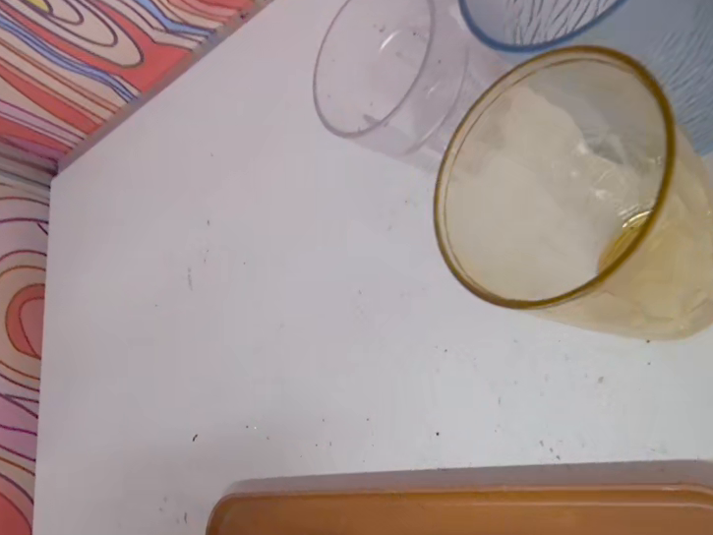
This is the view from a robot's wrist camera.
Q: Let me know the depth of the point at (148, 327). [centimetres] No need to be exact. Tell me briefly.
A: The point at (148, 327) sits 63 cm from the camera.
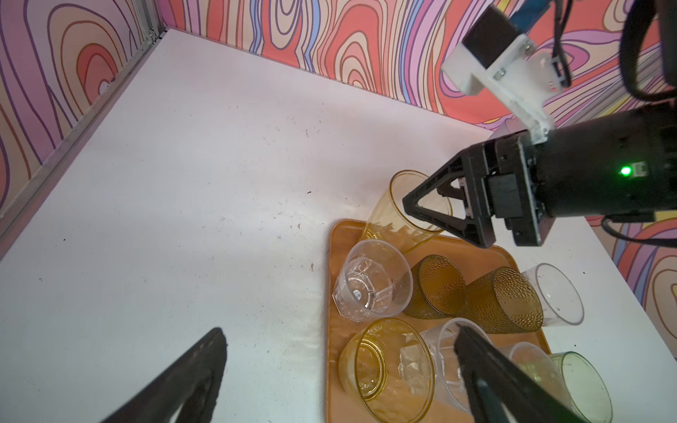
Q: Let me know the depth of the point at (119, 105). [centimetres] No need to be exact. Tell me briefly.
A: The point at (119, 105) sits 38 cm from the camera.
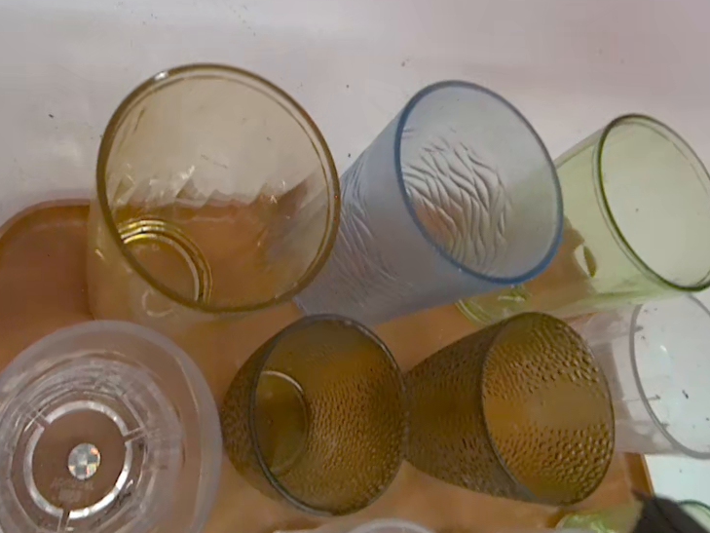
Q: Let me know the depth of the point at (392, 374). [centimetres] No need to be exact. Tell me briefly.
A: The point at (392, 374) sits 30 cm from the camera.
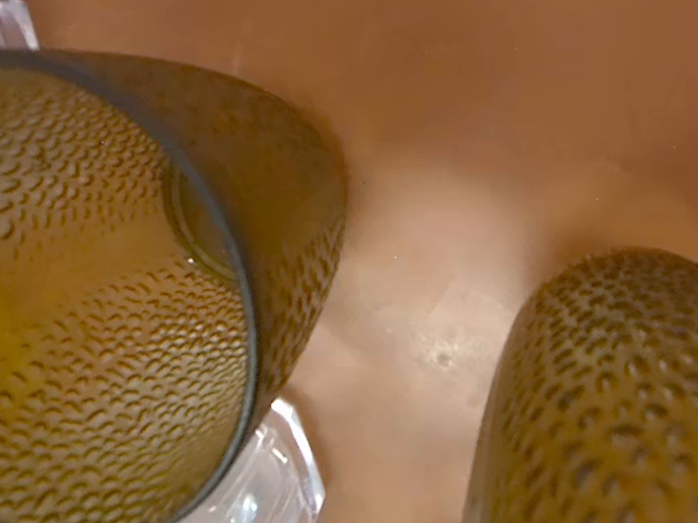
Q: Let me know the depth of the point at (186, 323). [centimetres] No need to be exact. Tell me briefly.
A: The point at (186, 323) sits 17 cm from the camera.
